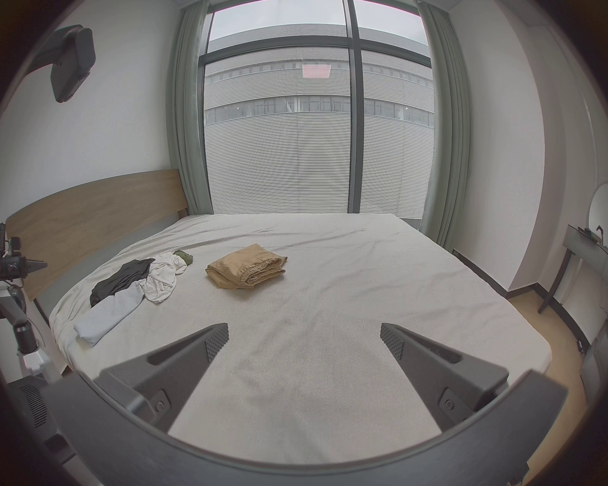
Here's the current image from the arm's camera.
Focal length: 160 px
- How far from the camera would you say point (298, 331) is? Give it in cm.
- I'd estimate 36.5 cm.
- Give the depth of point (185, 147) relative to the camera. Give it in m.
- Roughly 1.136 m.
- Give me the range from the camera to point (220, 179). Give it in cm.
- About 142.3 cm.
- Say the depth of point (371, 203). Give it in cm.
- It's 137.8 cm away.
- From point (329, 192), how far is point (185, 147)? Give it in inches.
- Just about 54.5 in.
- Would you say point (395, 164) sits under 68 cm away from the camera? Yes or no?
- No
